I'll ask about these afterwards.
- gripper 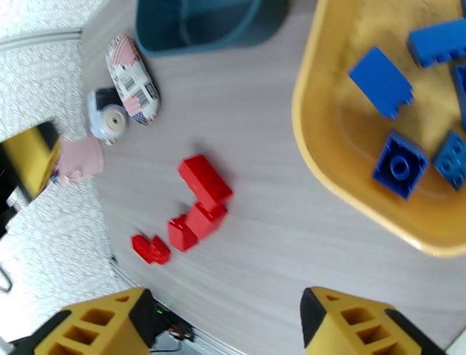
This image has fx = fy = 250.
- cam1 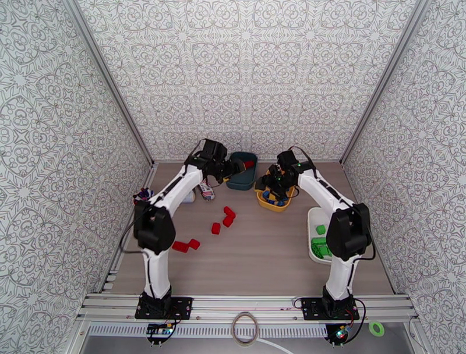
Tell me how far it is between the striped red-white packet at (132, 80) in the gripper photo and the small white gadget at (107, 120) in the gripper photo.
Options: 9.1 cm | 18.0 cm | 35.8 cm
9.1 cm

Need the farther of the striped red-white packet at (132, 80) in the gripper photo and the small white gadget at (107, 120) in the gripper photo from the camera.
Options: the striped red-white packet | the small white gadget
the small white gadget

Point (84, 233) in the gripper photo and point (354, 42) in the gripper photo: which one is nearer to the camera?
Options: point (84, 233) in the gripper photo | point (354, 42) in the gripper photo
point (354, 42) in the gripper photo

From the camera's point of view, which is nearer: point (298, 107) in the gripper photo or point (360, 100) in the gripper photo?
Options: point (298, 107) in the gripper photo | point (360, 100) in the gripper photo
point (298, 107) in the gripper photo

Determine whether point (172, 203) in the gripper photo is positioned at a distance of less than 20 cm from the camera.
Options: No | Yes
No

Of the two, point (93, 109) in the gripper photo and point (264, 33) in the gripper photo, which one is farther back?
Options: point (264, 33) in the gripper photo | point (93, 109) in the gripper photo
point (93, 109) in the gripper photo

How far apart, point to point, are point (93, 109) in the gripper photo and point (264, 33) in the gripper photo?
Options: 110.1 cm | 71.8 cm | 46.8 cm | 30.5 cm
30.5 cm

